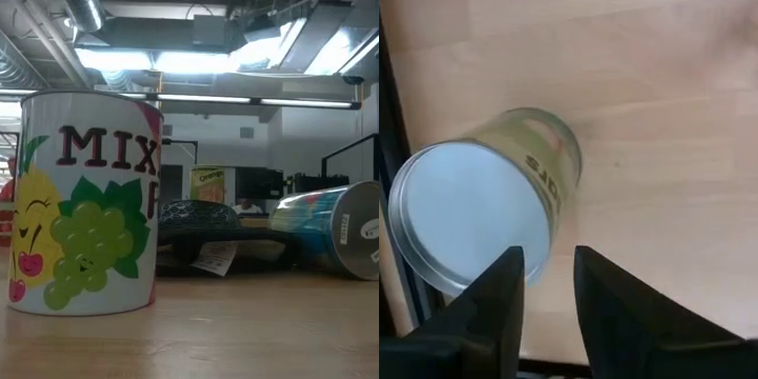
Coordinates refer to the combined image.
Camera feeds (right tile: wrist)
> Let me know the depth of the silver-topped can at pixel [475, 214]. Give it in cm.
14.6 centimetres.
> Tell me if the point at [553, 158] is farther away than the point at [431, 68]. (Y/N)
N.
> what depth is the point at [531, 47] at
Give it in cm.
21.4 centimetres.
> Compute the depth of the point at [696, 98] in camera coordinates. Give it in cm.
21.0 centimetres.
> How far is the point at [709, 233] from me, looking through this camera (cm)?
23.4 centimetres.
